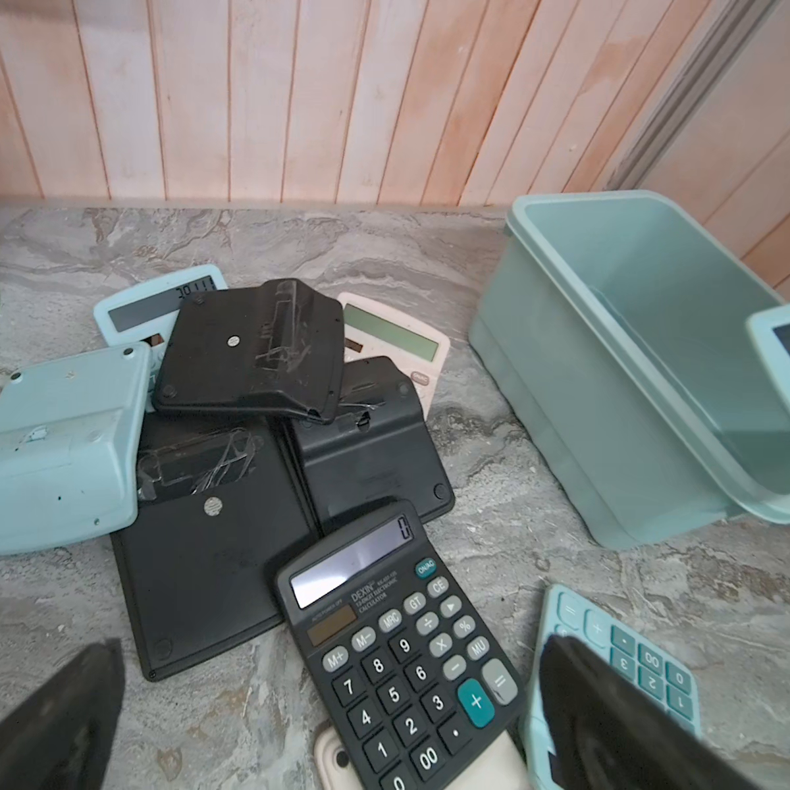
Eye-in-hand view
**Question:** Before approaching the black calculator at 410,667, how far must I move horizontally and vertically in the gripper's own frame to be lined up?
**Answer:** right by 49 mm; down by 170 mm

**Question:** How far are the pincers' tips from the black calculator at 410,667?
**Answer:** about 210 mm

